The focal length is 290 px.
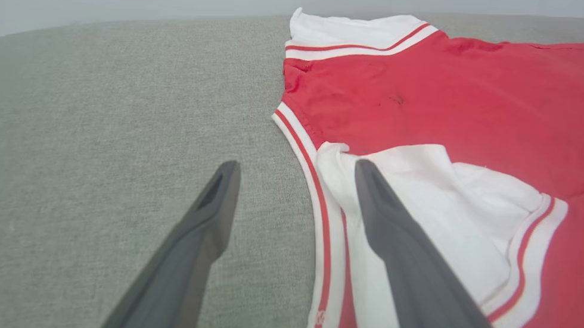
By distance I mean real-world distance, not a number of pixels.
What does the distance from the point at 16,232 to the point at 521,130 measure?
1.154 feet

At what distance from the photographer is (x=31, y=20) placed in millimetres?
509

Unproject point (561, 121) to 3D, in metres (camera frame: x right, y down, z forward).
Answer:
(0.225, -0.035, 0.225)

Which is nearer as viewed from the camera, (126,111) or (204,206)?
(204,206)

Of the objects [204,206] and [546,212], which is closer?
[204,206]

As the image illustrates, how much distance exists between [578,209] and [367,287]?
158mm

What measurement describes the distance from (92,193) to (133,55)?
0.161 metres

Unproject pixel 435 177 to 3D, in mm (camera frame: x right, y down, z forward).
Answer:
(89, 8, 178)

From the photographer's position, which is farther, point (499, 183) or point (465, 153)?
point (465, 153)

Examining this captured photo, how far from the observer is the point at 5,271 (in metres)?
0.163

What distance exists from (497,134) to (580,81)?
0.145 meters

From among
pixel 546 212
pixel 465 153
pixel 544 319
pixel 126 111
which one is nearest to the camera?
pixel 544 319

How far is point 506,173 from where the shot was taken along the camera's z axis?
0.646 feet

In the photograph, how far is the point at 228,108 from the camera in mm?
235

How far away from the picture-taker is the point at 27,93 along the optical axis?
0.828ft

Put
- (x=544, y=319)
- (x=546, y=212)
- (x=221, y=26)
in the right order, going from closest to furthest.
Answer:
(x=544, y=319), (x=546, y=212), (x=221, y=26)

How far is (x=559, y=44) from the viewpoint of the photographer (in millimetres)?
306

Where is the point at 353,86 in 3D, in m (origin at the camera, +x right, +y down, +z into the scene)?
(0.053, -0.067, 0.247)

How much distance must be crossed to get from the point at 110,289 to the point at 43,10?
0.580 meters

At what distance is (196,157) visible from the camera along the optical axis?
0.674 feet

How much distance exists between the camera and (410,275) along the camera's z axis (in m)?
0.066

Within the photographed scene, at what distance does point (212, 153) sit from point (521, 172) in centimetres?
21.9

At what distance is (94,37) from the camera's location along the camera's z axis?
0.316 meters
